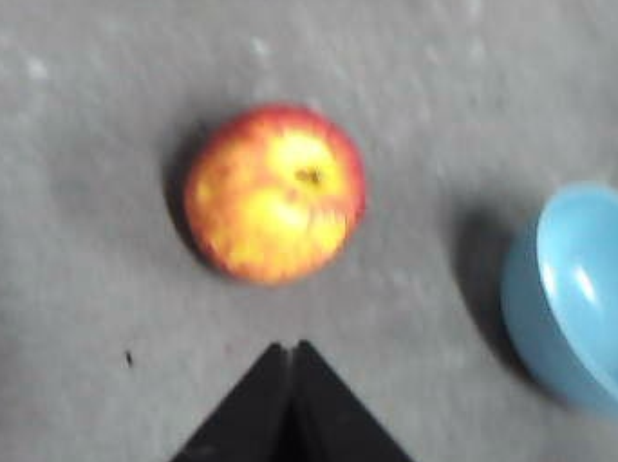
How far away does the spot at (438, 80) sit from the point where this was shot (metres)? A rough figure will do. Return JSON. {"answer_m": 0.50}
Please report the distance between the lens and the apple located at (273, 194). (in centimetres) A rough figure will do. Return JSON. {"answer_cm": 32}
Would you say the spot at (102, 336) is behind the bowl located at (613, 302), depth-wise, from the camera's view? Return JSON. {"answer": false}
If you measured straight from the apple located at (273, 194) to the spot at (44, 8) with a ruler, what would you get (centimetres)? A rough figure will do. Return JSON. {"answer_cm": 15}
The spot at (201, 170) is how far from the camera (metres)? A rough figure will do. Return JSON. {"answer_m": 0.33}
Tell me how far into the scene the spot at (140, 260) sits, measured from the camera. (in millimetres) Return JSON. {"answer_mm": 346}
